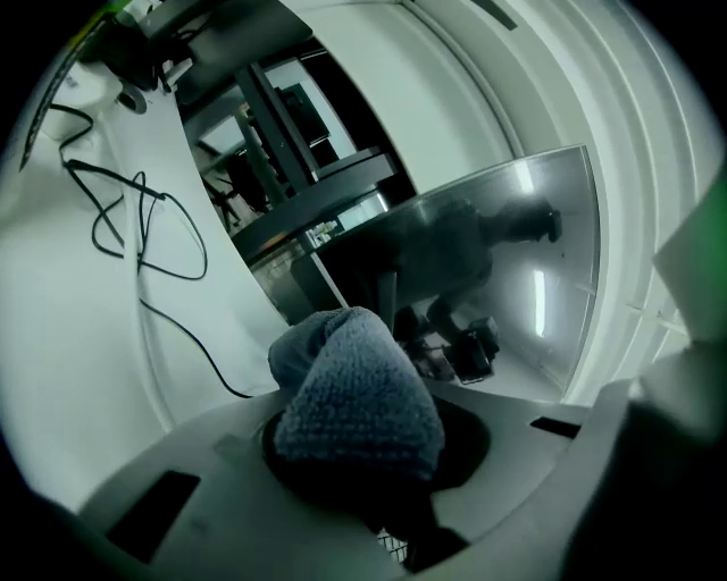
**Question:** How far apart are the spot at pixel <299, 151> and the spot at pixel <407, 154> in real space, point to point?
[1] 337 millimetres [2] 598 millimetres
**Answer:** 1

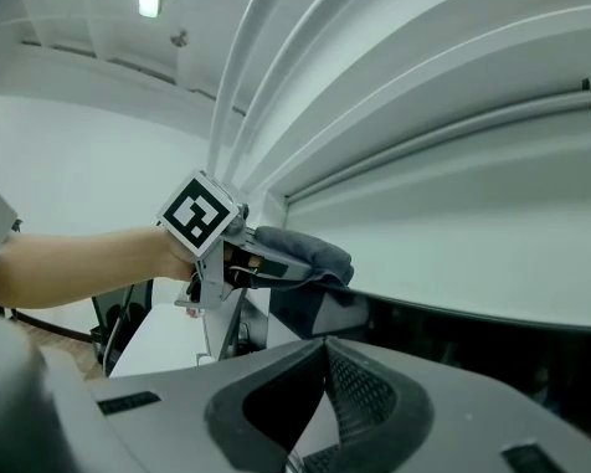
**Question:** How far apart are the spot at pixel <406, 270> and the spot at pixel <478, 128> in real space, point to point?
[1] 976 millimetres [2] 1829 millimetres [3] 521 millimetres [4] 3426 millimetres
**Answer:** 3

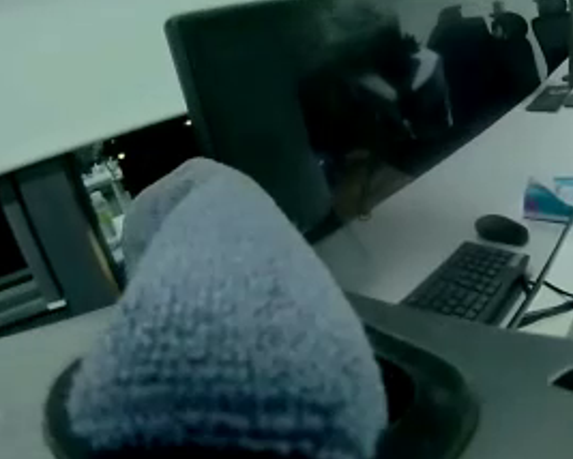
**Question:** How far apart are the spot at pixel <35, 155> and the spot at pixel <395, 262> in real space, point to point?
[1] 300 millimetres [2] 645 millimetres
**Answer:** 2

